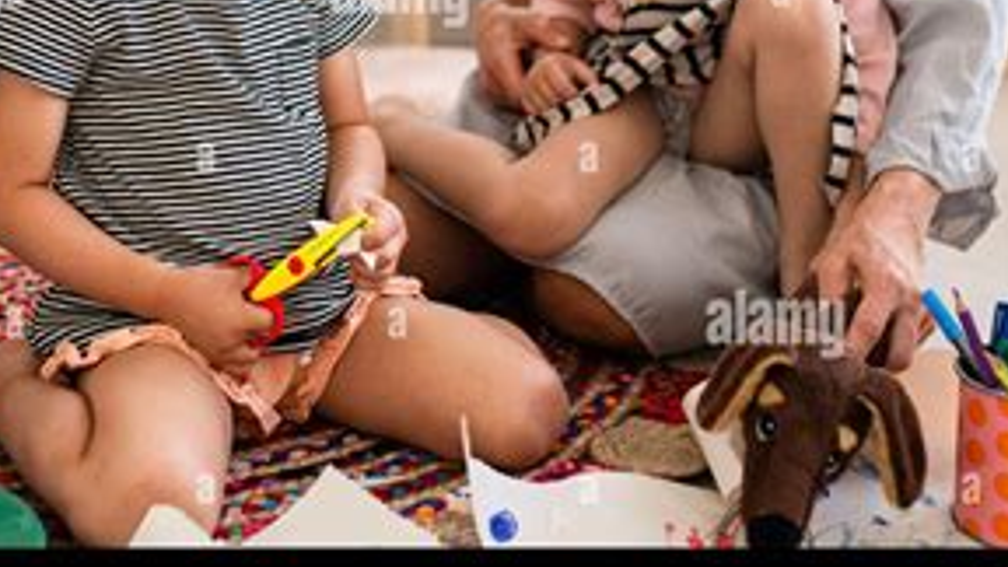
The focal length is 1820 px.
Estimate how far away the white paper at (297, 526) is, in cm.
87.5
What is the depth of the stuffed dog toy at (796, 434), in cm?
86.9
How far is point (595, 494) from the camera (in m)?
0.911
